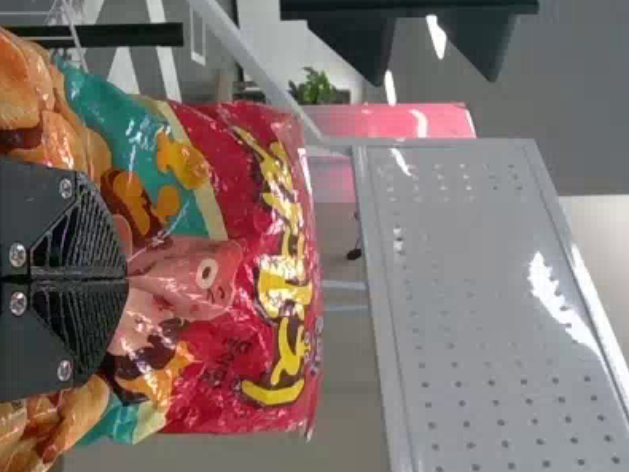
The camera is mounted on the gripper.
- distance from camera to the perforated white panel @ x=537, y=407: 442 millimeters
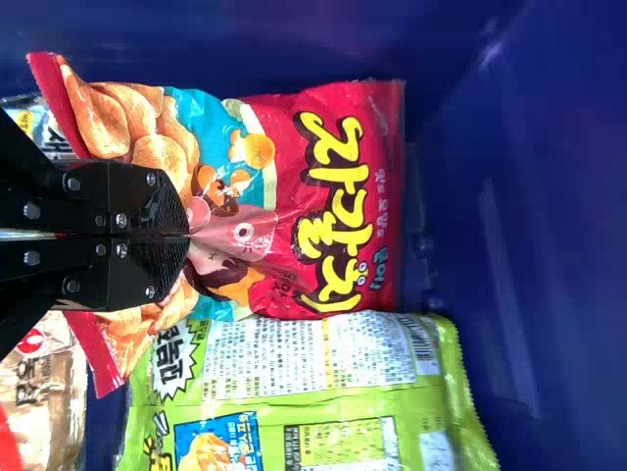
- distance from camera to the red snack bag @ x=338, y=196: 248 millimeters
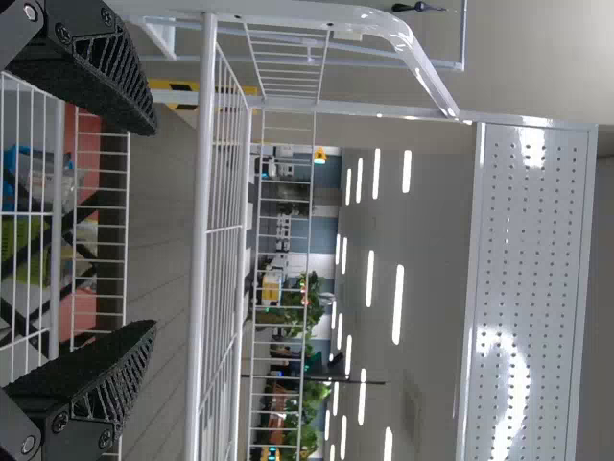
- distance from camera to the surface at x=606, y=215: 1788 millimeters
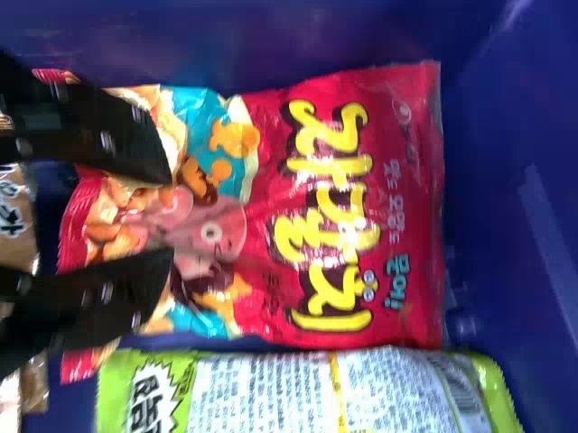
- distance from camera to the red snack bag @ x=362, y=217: 197 millimeters
